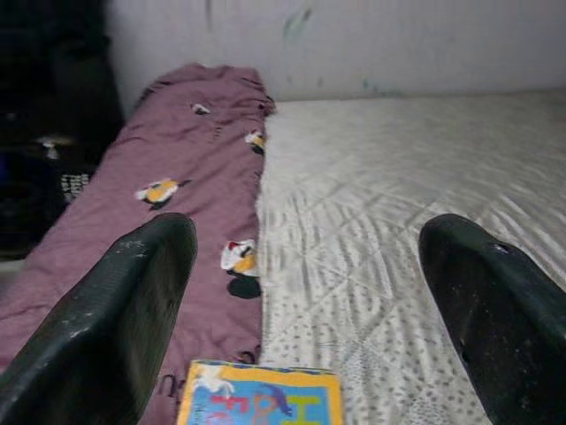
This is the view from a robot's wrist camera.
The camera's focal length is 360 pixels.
As seen in the photo, which lies farther from the camera: pixel x=61, y=64 or pixel x=414, y=327? -> Pixel x=61, y=64.
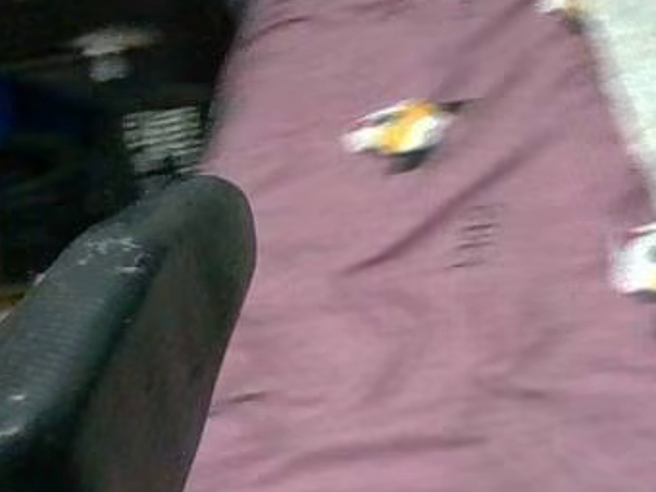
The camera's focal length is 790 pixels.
As seen in the photo, which lies farther from the camera: pixel x=197, y=229 or pixel x=283, y=52? -> Pixel x=283, y=52.
